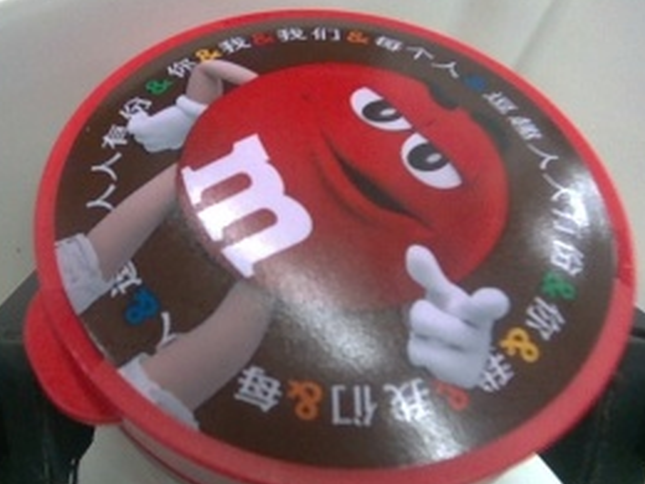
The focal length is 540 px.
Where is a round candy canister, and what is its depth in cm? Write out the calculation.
Position in the image: (333, 306)
Edge pixels: (36, 244), (632, 289)
Apparent size = √((632 - 36)² + (289 - 244)²) = 598 px
True size ≈ 5.5 cm
Depth = focal length × true size / apparent size = 540 × 5.5 / 598 = 5.0 cm
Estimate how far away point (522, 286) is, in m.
0.048
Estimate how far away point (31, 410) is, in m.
0.060
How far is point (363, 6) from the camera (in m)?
0.108
